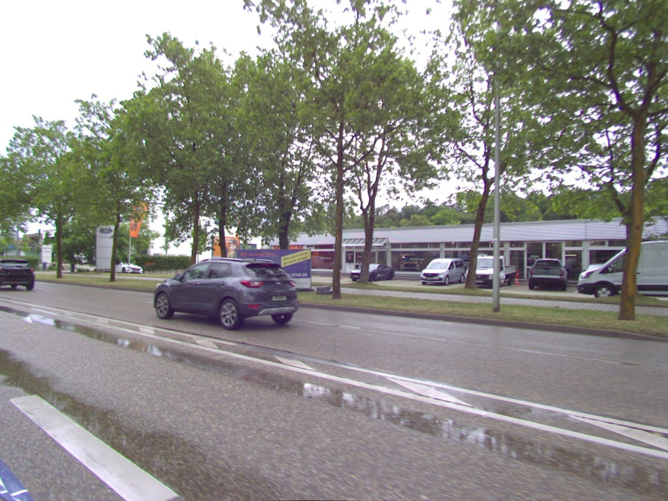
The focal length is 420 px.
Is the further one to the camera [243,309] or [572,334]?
[572,334]

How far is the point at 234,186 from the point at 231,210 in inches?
116

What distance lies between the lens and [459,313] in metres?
11.8

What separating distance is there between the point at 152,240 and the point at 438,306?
151 feet

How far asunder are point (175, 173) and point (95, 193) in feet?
25.8

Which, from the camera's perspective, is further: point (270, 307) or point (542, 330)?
point (542, 330)

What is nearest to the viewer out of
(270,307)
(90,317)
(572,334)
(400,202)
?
(270,307)

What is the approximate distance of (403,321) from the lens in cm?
1145

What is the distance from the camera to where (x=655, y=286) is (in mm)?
16602

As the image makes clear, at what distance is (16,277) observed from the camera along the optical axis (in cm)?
1864

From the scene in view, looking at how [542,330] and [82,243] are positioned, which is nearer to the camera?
[542,330]

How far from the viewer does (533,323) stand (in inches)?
410

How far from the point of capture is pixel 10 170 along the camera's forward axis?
29.2 meters

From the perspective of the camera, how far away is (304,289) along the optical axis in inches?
318

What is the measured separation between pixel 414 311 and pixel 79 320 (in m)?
8.94

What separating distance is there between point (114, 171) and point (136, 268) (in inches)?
991

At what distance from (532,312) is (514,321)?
1.48 metres

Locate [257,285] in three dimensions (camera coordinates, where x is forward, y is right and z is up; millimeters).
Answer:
(8146, -1511, -670)

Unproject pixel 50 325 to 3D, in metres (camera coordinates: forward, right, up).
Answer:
(9.23, -6.48, -1.66)

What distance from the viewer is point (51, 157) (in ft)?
106

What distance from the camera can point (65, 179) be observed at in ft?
99.6

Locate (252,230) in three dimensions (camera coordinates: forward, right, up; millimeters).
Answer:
(32812, -6474, 1547)

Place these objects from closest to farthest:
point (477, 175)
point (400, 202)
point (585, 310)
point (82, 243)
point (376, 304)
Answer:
point (585, 310), point (376, 304), point (477, 175), point (400, 202), point (82, 243)
